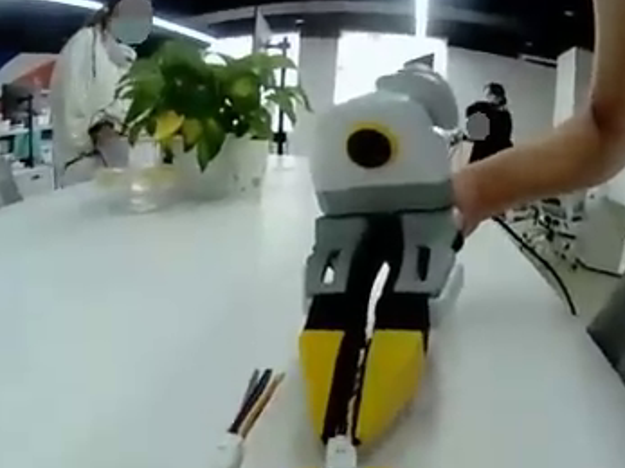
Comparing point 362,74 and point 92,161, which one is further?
point 362,74

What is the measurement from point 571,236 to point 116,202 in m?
3.327

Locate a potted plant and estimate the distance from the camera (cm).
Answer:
(206, 103), 61.8 cm

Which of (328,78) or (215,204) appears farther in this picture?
(328,78)

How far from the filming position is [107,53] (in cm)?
125.0

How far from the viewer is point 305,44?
4.950m

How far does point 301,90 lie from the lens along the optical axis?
731 mm

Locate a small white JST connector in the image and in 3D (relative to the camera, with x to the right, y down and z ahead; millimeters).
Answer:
(343, 467), at (9, 76, 107)

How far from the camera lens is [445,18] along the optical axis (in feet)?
13.221

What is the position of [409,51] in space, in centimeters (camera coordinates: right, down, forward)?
(123.6, -252.6, 462.2)

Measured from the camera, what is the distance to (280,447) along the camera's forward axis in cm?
15.3

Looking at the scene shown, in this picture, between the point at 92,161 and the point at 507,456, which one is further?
the point at 92,161

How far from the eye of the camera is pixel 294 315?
0.281 m

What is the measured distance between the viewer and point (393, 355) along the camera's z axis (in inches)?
5.67

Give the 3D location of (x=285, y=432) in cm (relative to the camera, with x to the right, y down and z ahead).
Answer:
(-1.4, 9.3, 16.3)

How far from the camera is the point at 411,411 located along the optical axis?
17.8 cm

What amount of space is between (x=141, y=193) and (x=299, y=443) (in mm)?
630

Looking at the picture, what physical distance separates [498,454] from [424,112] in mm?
173

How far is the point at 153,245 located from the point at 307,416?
342 millimetres

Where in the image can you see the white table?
[8, 369]
